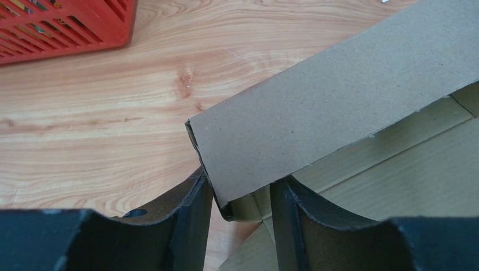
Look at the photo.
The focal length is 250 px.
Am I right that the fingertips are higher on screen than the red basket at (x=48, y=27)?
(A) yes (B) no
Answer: B
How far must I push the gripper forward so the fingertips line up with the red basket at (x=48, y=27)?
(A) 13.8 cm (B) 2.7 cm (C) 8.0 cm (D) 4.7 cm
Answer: A
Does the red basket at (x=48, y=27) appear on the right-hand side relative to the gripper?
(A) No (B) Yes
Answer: A
